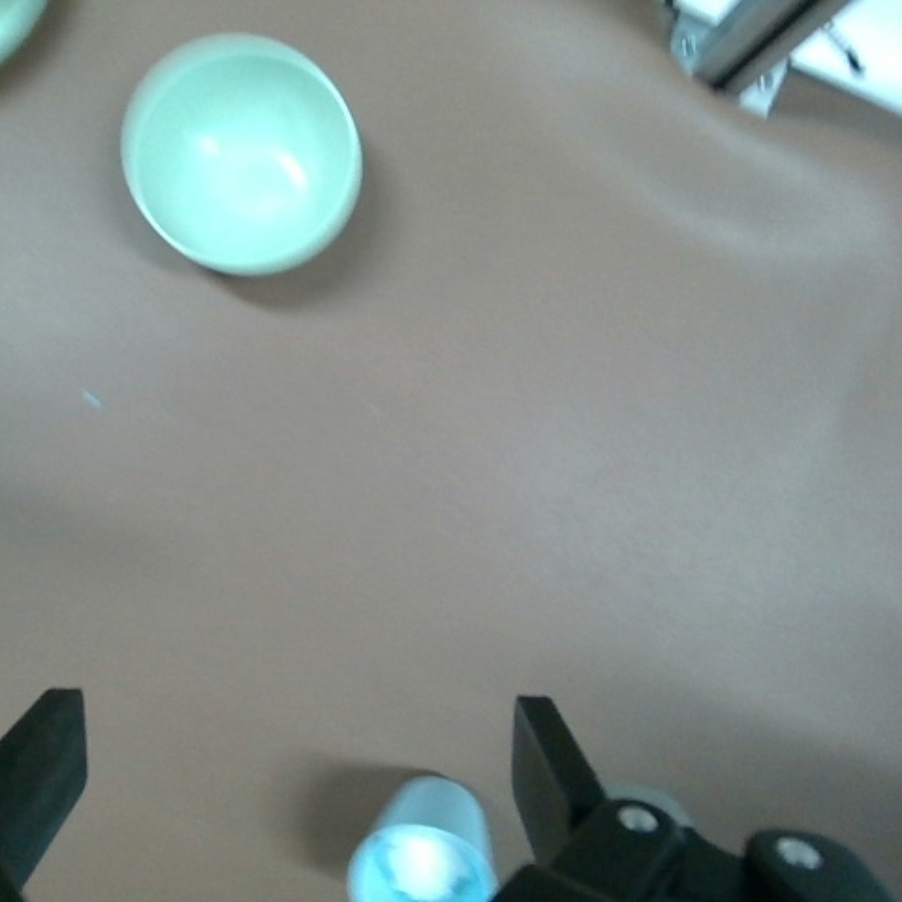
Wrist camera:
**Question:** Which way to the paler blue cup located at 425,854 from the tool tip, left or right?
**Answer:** right

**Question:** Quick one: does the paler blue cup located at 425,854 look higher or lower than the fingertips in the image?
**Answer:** lower

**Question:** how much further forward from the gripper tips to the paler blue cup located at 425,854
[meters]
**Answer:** 0.246 meters

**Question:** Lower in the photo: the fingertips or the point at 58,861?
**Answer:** the point at 58,861

